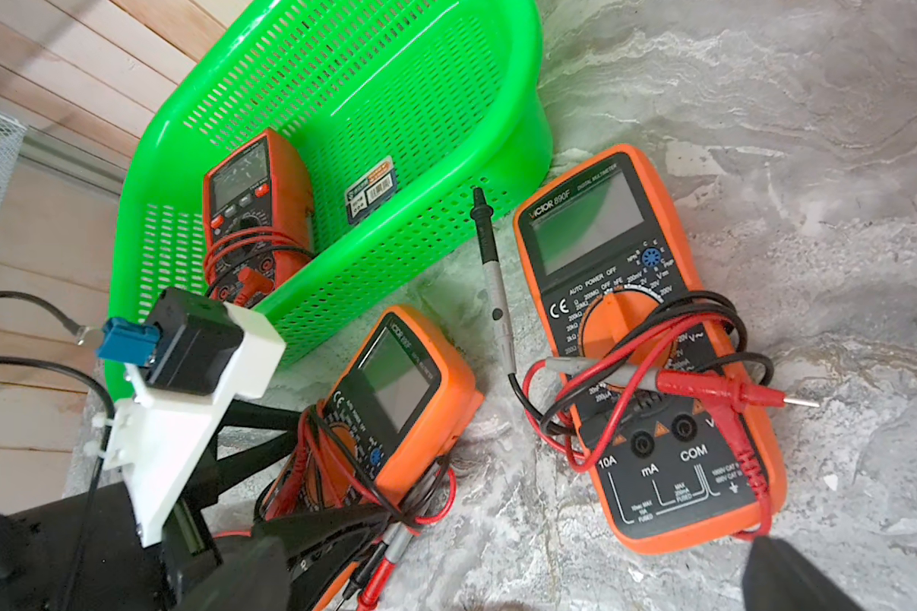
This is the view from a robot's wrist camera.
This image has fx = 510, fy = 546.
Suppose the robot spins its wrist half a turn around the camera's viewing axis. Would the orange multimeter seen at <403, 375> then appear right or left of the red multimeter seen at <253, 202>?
Left.
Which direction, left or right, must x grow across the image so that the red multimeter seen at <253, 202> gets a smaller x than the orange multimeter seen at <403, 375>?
Right.
